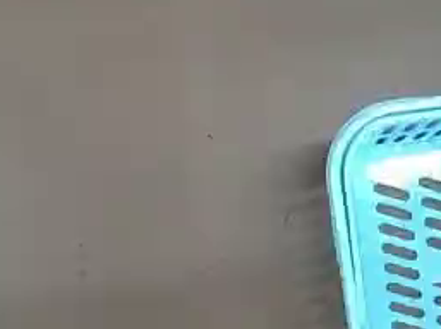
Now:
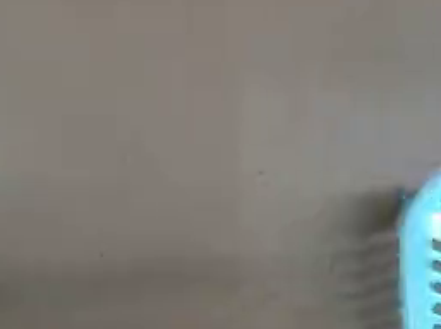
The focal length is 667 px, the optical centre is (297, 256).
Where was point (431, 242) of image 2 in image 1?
[374, 186]
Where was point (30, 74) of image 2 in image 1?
out of view
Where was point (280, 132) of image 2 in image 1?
[224, 98]
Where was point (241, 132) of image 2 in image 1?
[187, 102]
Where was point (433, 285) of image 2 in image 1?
[380, 226]
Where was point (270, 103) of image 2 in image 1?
[212, 72]
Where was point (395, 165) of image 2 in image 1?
[334, 118]
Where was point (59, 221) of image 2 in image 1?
[28, 201]
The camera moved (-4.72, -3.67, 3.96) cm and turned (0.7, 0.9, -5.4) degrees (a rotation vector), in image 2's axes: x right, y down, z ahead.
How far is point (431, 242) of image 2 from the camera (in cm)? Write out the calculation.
In image 1: (374, 186)
Lens distortion: small
Corrected for the turn = (374, 186) rotated by (-0.7, -0.9, 5.4) degrees = (369, 201)
Disparity in x = 369 − 431 = -62 px
Pixels from centre = 369 − 297 = 72 px
Depth = (focal length × move right − pixels from centre × move ahead) / disparity = (667 × (-4.72) − 72 × 3.96) / (-62) = (-3148.24 − 285.12) / (-62) = -3433.36 / (-62) = 55.4 cm
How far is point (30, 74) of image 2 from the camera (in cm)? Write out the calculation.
In image 1: out of view, so can't triangulate
Depth ≈ 54.8 cm
